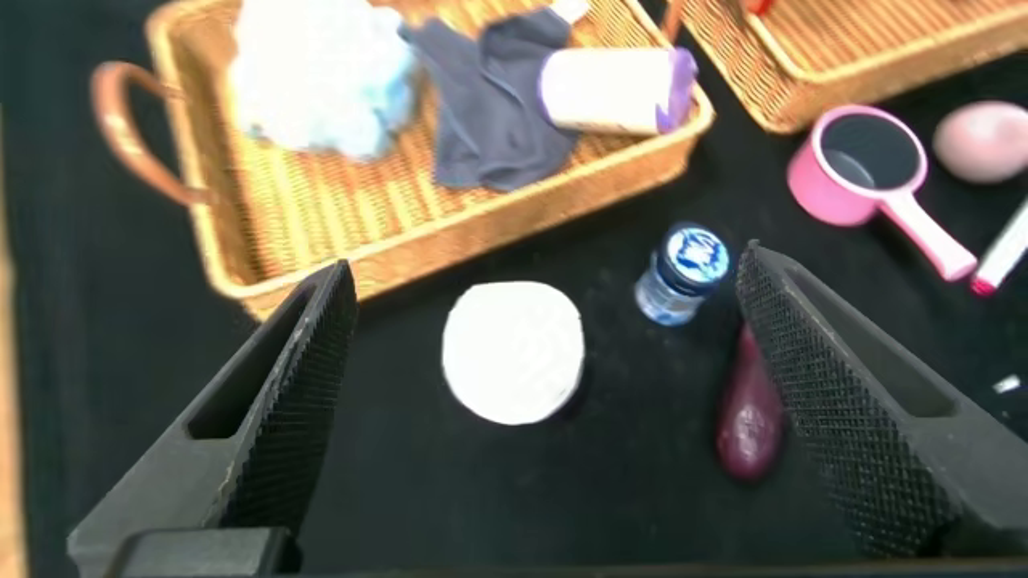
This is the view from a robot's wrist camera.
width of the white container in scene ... 10.6 centimeters
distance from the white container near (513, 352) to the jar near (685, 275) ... 13.1 centimeters
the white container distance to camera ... 37.9 centimeters
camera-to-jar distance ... 34.0 centimeters
